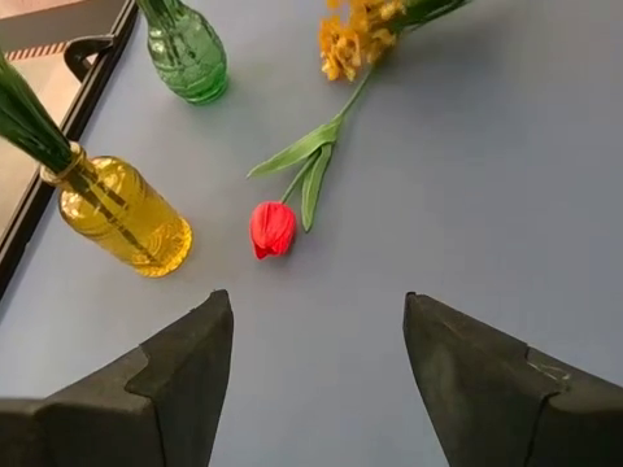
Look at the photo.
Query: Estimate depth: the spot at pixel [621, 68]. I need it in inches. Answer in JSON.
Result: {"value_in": 13.2}
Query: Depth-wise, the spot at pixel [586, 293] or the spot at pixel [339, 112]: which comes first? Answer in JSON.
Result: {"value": "spot at pixel [586, 293]"}
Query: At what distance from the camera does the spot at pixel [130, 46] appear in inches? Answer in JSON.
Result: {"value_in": 21.8}
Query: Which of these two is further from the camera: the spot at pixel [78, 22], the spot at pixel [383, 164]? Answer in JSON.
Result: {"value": "spot at pixel [78, 22]"}
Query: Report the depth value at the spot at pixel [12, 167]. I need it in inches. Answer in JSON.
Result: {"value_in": 77.6}
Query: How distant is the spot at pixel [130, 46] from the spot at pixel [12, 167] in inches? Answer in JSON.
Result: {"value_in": 74.1}
